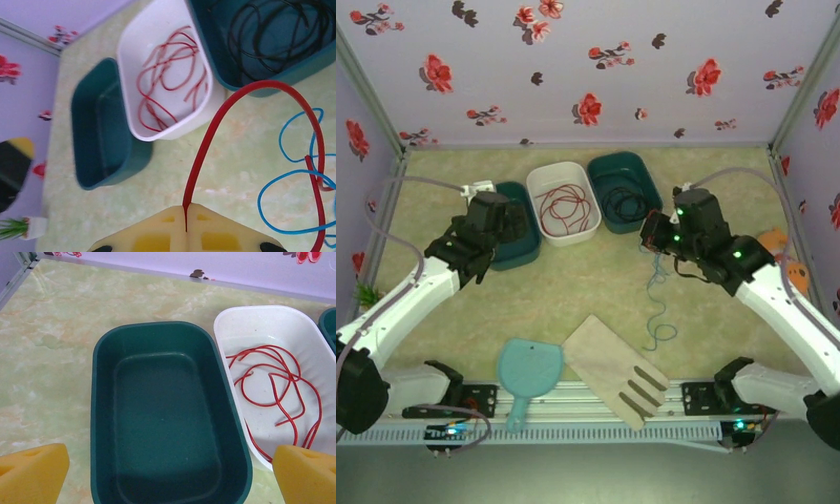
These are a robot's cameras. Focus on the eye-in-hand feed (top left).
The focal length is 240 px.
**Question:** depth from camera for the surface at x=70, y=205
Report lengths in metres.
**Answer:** 0.581

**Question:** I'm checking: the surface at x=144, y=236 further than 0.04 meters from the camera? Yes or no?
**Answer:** yes

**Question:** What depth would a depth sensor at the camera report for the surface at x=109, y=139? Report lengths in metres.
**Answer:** 0.527

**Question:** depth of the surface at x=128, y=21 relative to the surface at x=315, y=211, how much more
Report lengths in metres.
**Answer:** 0.319

